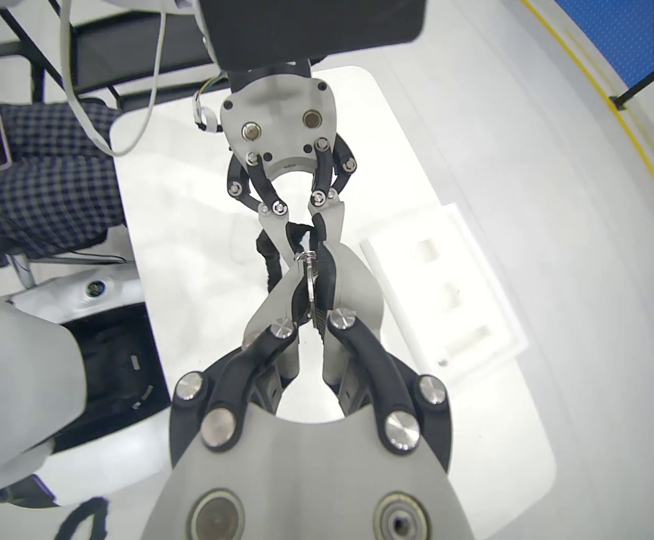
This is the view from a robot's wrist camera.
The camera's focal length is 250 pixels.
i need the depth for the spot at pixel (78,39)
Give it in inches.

about 30.2 inches

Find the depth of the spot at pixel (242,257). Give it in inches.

about 17.5 inches

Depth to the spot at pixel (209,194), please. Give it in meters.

about 0.465 meters

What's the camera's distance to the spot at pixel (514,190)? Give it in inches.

about 51.2 inches

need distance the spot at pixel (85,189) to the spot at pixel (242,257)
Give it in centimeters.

about 37.8 centimeters

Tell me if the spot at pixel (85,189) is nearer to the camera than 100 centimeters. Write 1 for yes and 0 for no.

1

